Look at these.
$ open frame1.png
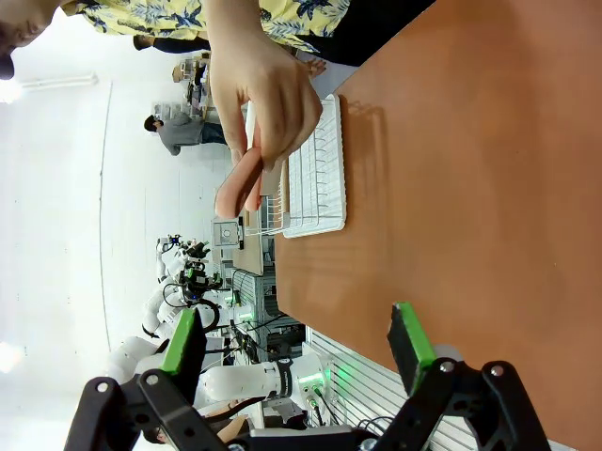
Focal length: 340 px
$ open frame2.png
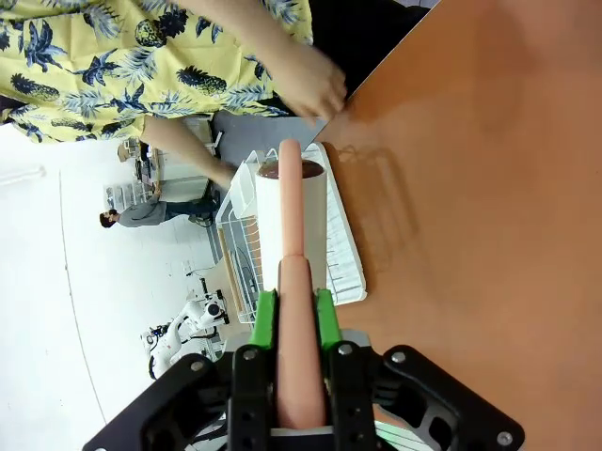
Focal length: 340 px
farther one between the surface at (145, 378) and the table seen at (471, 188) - the surface at (145, 378)
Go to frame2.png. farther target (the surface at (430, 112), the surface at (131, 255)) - the surface at (131, 255)
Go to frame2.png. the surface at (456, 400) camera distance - 8.4 cm
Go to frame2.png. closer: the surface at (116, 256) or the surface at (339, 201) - the surface at (339, 201)
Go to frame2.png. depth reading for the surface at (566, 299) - 27.0 cm
